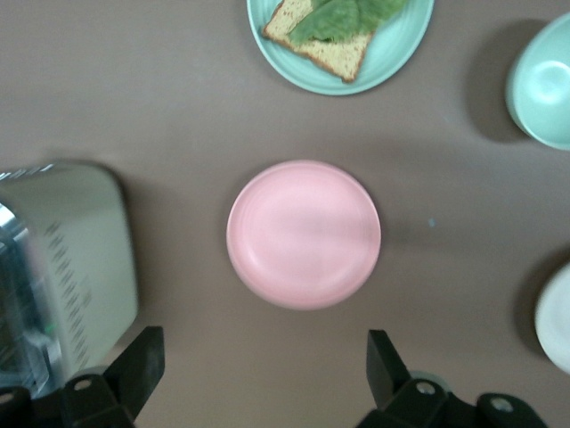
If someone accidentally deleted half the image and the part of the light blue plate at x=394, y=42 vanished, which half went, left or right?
right
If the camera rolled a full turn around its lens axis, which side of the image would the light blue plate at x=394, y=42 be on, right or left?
right
